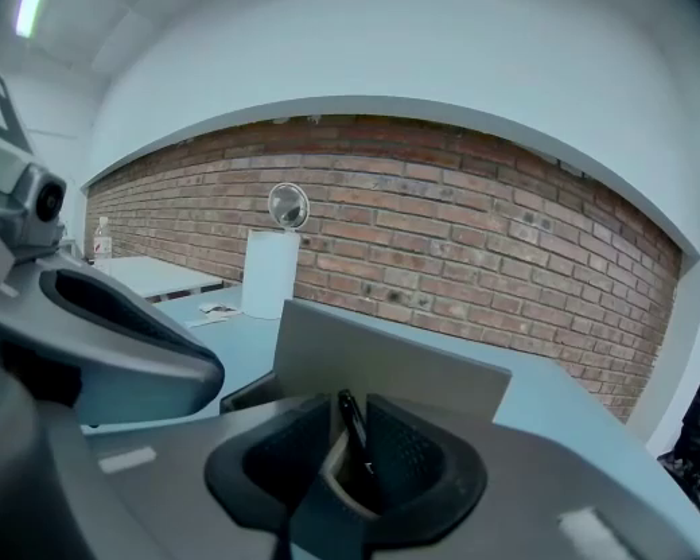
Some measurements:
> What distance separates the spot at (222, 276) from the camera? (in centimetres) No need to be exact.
Depth: 80 centimetres.
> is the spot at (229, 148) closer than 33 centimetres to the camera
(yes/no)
no
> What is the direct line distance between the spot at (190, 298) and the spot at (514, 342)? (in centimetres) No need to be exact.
Straight line: 103 centimetres.
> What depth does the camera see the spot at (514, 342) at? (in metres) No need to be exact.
I'd estimate 0.55 metres.
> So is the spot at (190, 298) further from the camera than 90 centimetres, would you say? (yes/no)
no
